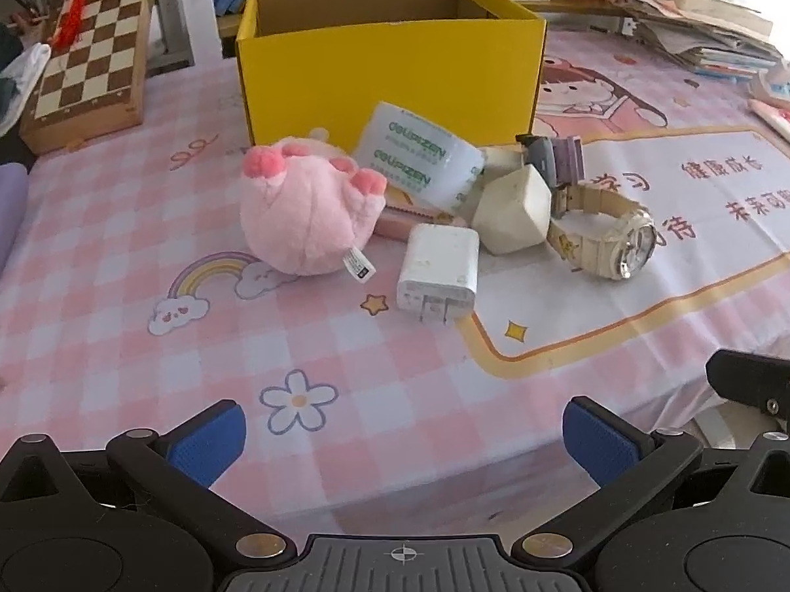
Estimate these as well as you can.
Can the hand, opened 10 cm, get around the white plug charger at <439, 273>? Yes
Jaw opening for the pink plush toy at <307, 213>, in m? 0.077 m
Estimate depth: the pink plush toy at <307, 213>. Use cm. 25.7 cm
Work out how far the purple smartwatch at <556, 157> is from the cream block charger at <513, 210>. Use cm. 6.8 cm
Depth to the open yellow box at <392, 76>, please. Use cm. 34.1 cm
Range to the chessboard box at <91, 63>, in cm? 42.6 cm
